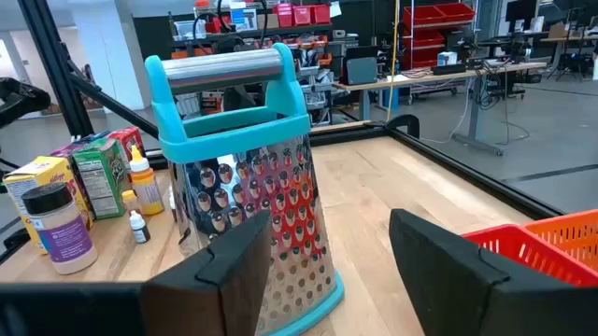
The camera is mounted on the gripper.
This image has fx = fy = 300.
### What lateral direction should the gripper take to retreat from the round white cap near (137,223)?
right

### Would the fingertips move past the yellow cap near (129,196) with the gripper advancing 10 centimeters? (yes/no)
No.

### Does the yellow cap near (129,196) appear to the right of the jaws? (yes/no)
No.

